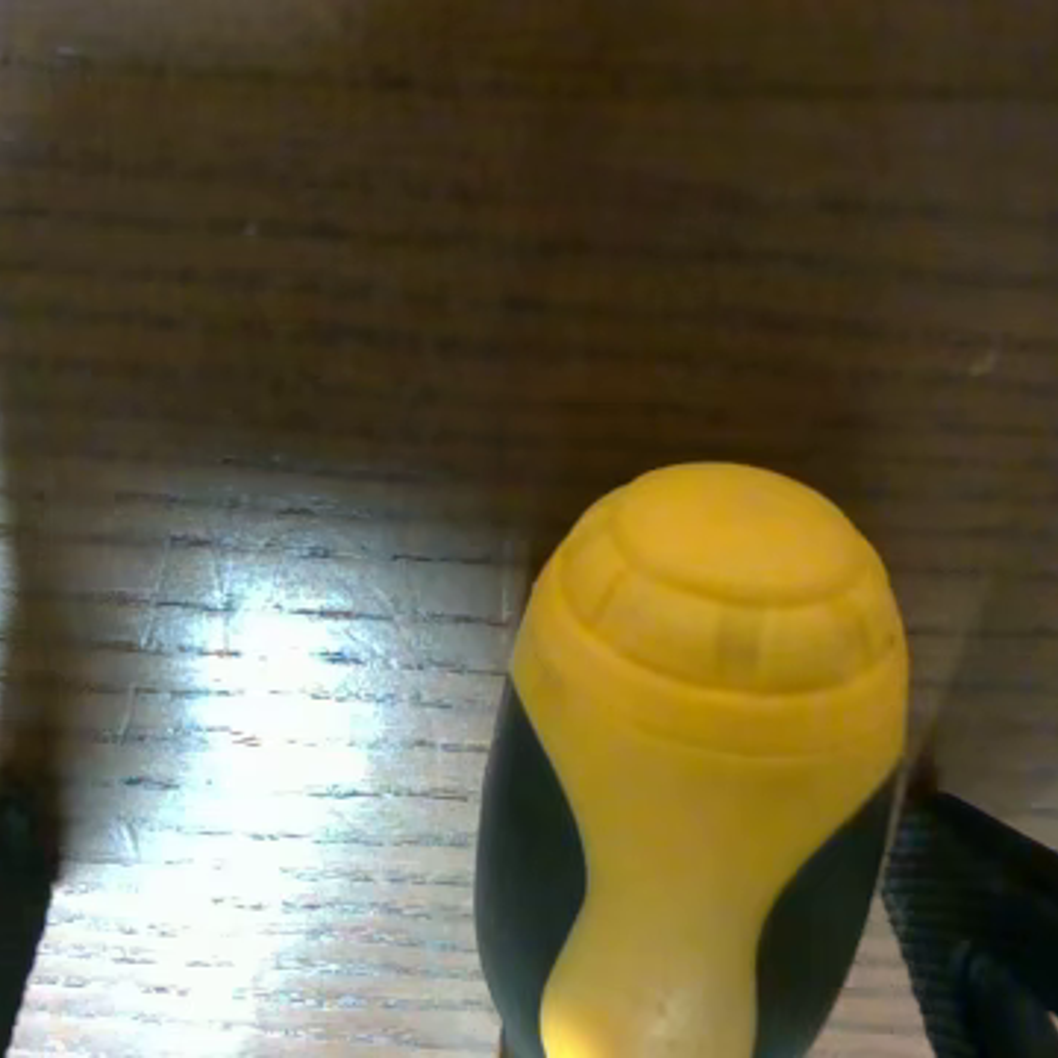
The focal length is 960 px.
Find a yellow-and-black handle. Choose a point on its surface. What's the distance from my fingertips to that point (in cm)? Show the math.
Where the fingertips would meet: pixel (456, 874), depth ≈ 9.5 cm
Yellow-and-black handle: pixel (697, 739), depth ≈ 5.7 cm
Ahead = object depth − fingertip depth = 5.7 − 9.5 = -3.8 cm
Right of the fingertips ≈ 1.5 cm
Down from the fingertips ≈ -2.2 cm
Distance = √(ahead² + right² + down²) = √((-3.8)² + 1.5² + (-2.2)²) = 4.6 cm
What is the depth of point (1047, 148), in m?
0.067
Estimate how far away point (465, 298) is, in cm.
7.2
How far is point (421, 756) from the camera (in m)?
0.091
